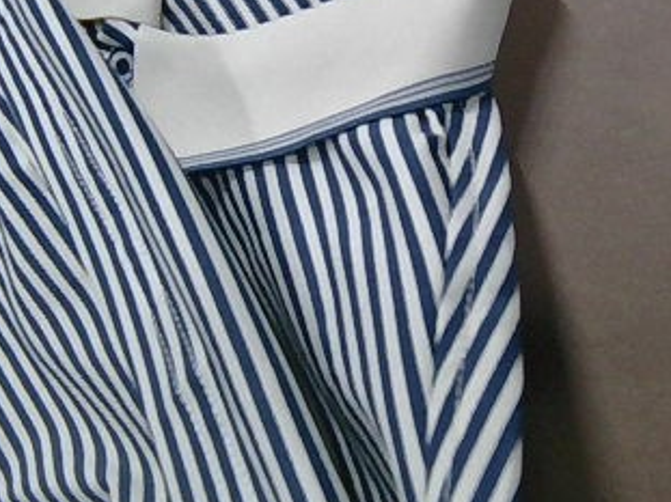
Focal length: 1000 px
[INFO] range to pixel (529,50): 25.0 cm
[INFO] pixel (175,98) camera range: 25.4 cm
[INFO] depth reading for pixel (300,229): 23.8 cm
